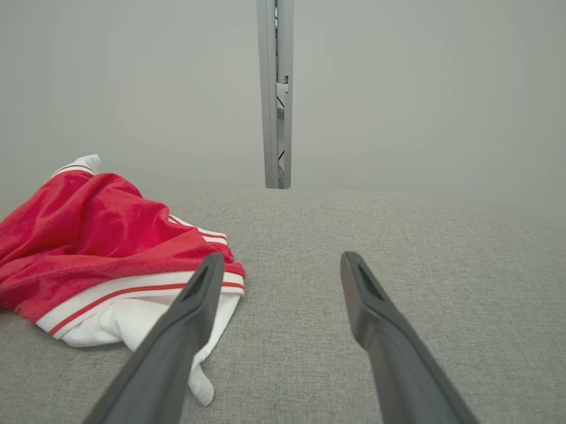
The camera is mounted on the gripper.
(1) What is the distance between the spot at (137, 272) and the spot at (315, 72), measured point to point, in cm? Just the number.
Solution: 59.7
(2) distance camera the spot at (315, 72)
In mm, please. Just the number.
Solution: 660
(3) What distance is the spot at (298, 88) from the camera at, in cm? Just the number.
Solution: 67.7
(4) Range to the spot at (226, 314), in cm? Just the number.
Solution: 21.1
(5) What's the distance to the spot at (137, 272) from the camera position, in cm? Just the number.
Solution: 21.1
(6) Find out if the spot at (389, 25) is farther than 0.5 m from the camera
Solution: yes
